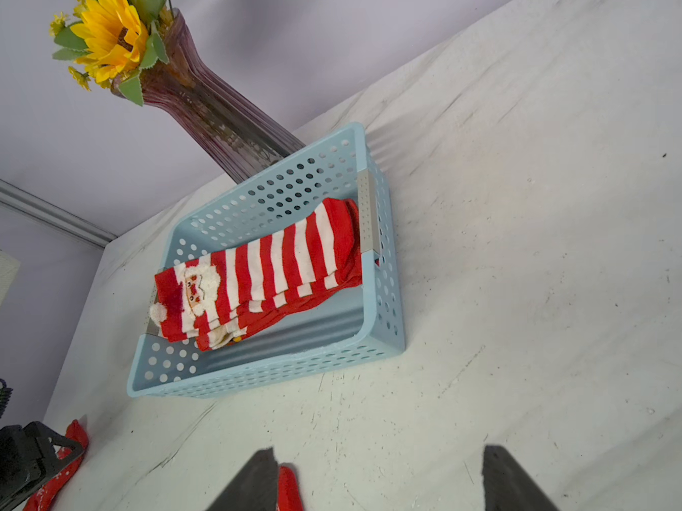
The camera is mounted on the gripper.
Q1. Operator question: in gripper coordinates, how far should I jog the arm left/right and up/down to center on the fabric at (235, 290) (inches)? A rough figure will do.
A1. Left: 6 inches and down: 4 inches.

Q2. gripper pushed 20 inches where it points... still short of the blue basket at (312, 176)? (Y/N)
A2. N.

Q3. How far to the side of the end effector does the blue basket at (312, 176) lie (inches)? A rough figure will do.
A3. Left: 3 inches.

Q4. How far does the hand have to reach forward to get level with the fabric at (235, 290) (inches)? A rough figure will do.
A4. About 10 inches.

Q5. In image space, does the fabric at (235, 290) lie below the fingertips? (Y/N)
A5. N.

